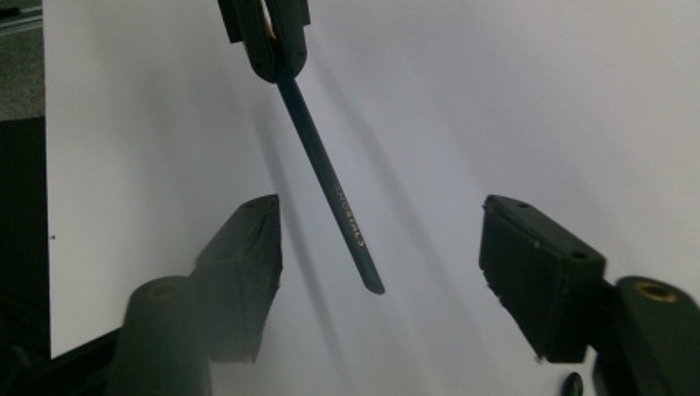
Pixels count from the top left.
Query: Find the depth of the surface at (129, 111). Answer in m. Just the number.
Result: 0.207
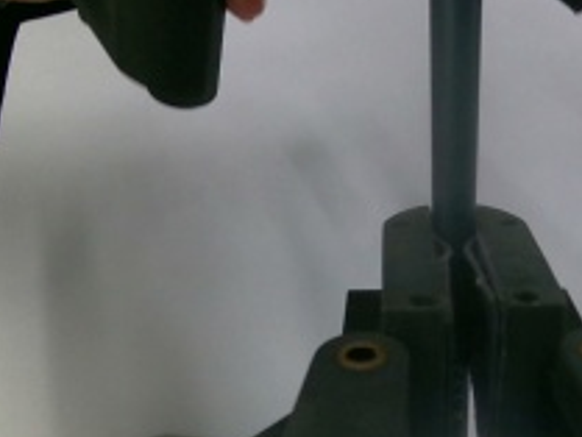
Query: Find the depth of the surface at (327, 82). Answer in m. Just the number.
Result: 0.324
